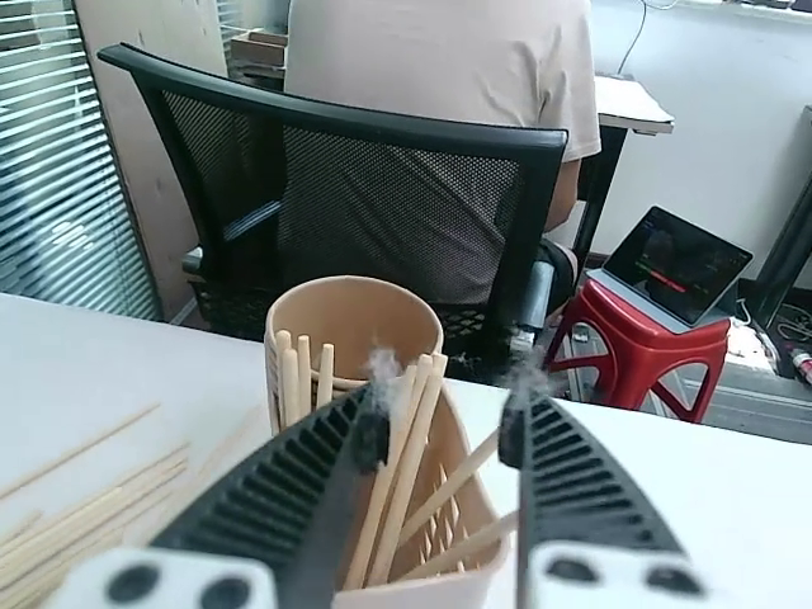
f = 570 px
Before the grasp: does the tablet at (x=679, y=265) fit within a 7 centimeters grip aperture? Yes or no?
no

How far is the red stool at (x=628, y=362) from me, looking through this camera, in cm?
Depth: 113.8 centimeters.

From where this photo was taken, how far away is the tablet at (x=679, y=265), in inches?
45.9 inches or so.

